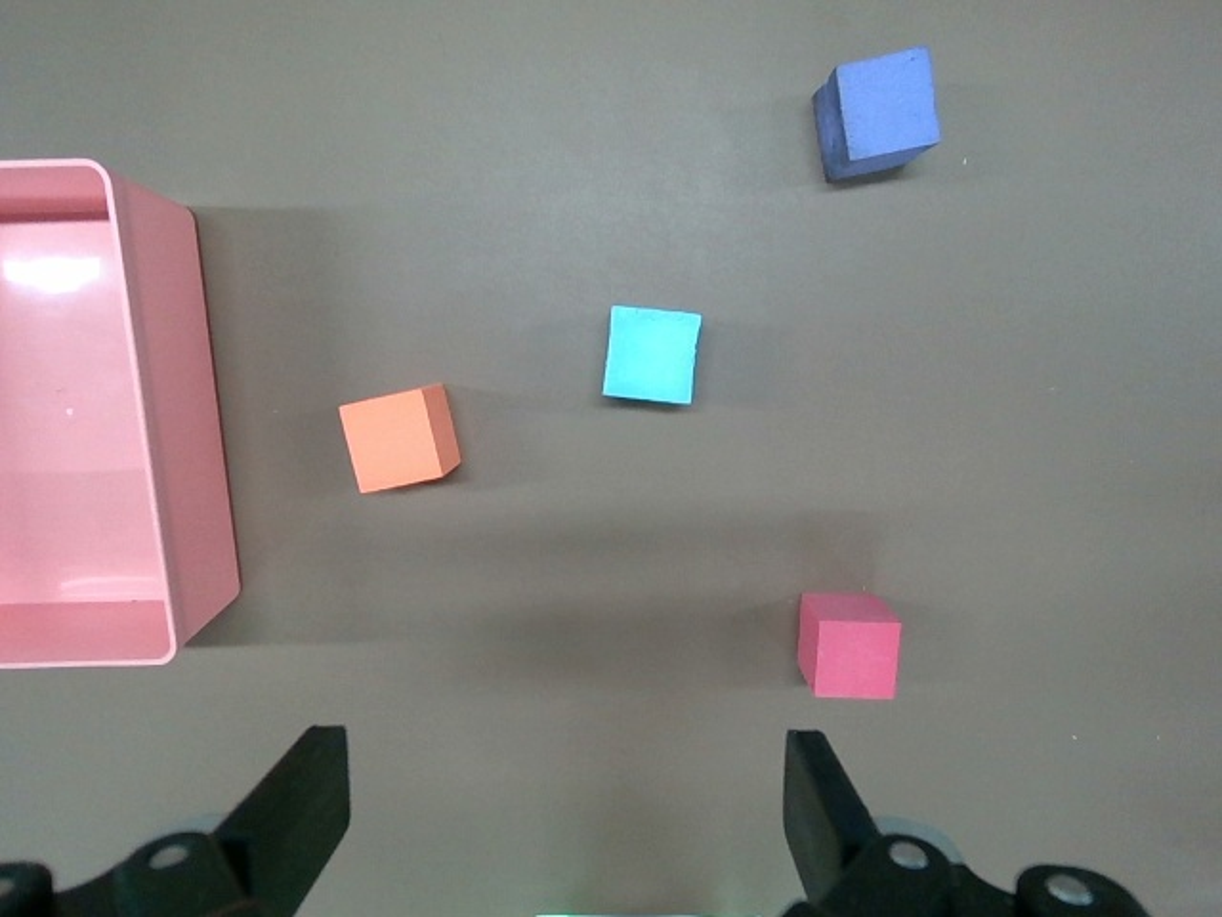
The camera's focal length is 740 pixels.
As the image shows it, is the sky-blue foam cube at (652,344) left or right of the block at (875,106)?
=> left
Is the sky-blue foam cube at (652,344) down or up from the block at (875,106), going by the image?
=> down
Is the width of the sky-blue foam cube at (652,344) smaller than 7 centimeters?
=> Yep.
With the gripper camera view in mind, would the block at (875,106) be wider than 3 centimeters?
=> Yep.
